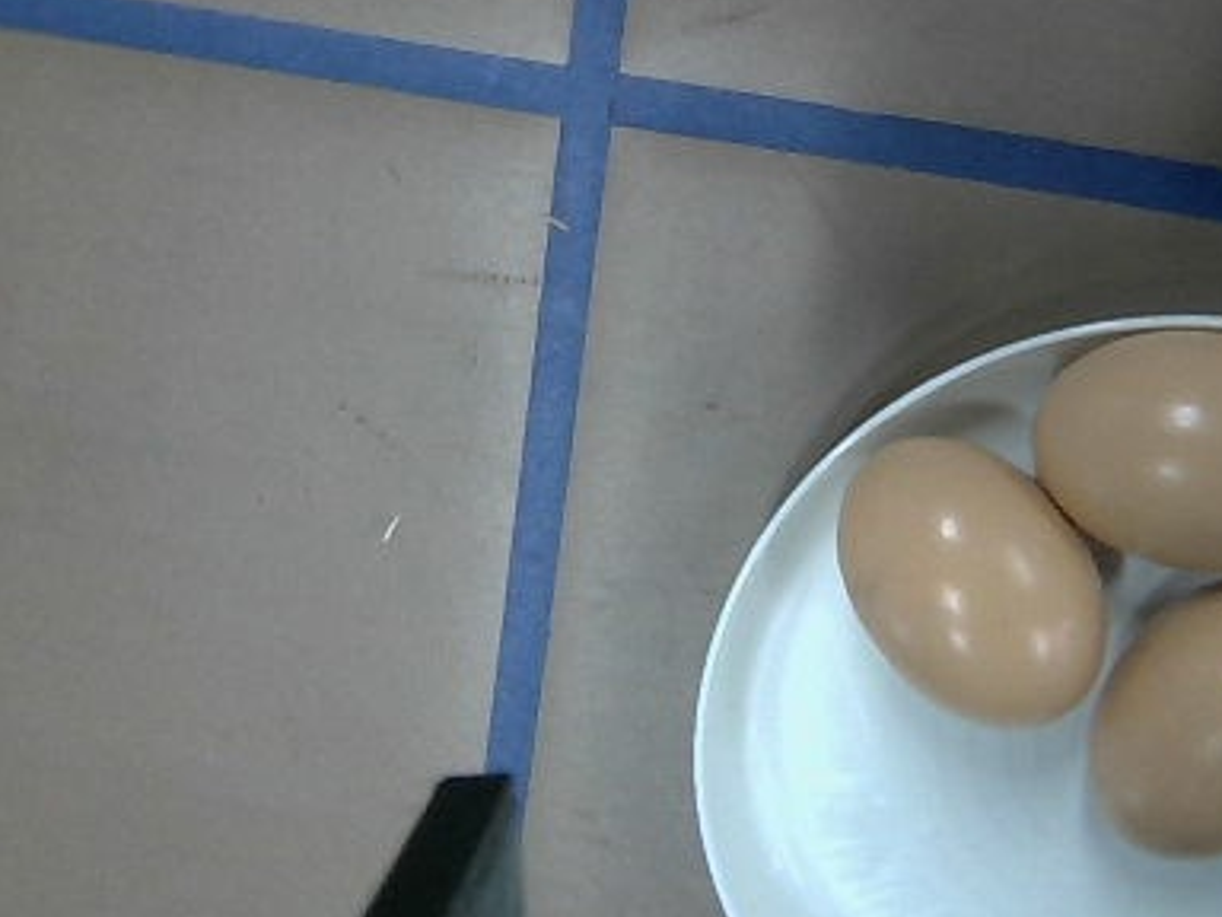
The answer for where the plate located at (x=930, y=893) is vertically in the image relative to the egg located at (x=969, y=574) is down.
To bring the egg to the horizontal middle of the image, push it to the left.
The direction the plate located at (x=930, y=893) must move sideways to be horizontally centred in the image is left.
